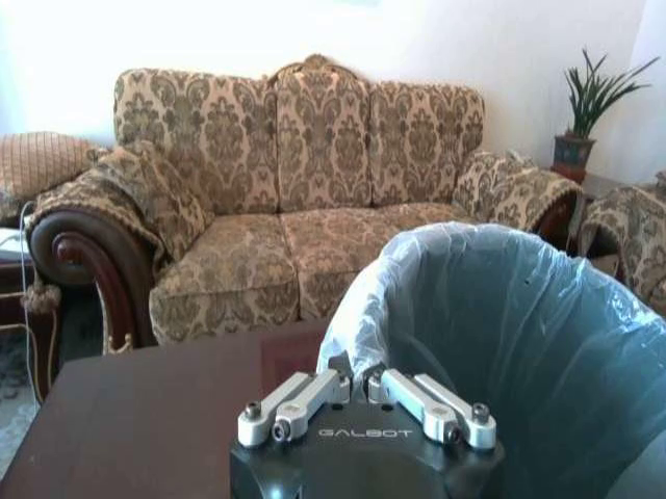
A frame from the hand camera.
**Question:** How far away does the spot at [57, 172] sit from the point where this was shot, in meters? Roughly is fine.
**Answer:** 1.4 meters.

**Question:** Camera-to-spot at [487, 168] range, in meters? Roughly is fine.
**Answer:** 1.9 meters.

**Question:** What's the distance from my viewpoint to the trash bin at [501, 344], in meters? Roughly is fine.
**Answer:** 0.3 meters.

